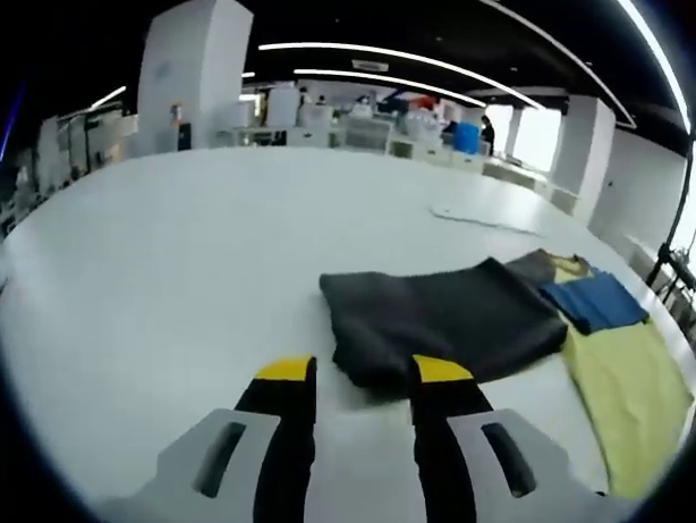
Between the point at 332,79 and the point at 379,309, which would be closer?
the point at 379,309

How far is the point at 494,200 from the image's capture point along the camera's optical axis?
54.8cm

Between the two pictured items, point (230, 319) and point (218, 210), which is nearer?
point (230, 319)

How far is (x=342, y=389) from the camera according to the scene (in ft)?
0.423

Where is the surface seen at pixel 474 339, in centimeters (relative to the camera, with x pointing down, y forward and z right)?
(5.9, 15.6, 9.4)

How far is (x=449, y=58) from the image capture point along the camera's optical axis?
3.266 m

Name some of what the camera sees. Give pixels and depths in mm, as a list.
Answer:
- tabletop [194,251]: 230 mm

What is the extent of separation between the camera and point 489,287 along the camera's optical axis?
212 millimetres

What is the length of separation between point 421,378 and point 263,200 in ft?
1.172

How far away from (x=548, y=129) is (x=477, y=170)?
3638mm

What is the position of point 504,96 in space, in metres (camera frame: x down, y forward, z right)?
(-4.240, 4.114, 3.968)

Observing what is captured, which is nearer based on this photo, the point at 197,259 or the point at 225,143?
the point at 197,259

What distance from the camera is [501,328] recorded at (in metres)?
0.164

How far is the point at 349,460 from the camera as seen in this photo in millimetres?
92

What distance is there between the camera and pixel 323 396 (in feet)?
0.406

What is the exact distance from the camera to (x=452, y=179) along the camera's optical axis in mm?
665

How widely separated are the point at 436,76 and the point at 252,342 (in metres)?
6.910

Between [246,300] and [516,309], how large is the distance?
24.2 centimetres
